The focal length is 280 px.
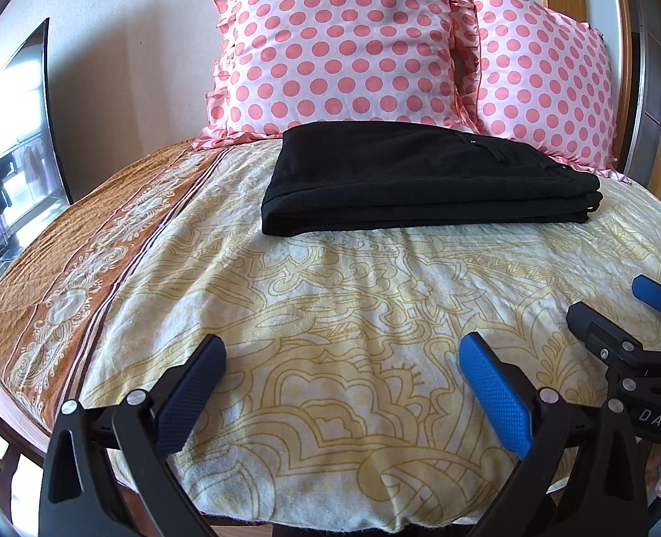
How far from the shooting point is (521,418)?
5.7cm

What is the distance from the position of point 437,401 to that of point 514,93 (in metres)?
0.552

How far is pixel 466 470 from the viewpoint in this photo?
0.231ft

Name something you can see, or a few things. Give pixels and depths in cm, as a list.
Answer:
- yellow patterned bedspread [344,308]: 13.8 cm

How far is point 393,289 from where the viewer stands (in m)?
0.148

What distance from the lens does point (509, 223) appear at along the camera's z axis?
0.201 meters

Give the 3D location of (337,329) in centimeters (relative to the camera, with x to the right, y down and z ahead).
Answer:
(0.3, 2.8, 12.8)

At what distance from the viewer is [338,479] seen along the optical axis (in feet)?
0.242

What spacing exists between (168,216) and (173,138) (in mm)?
510

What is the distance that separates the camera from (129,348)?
112mm

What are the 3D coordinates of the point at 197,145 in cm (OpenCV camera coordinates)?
(-24.2, -21.9, 43.3)

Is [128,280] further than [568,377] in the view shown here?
Yes

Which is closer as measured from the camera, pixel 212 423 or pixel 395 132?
pixel 212 423

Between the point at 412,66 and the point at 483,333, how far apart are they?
45.9 cm

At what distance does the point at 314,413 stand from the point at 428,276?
9.9 centimetres

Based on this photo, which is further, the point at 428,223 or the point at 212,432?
the point at 428,223

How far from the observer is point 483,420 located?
3.35 inches

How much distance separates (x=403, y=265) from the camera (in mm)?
162
